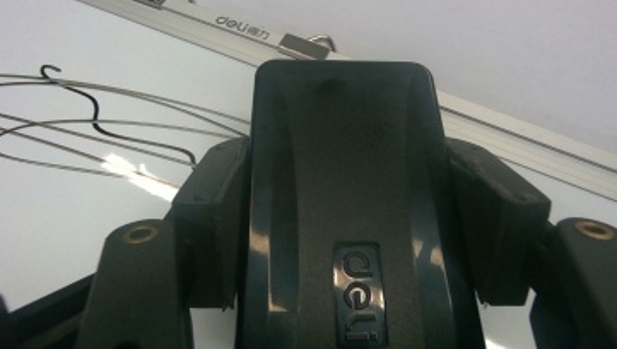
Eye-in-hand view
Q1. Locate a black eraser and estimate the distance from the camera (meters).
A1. (349,204), 0.082m

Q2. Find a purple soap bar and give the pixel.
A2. No purple soap bar visible

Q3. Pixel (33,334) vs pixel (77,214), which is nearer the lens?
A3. Pixel (33,334)

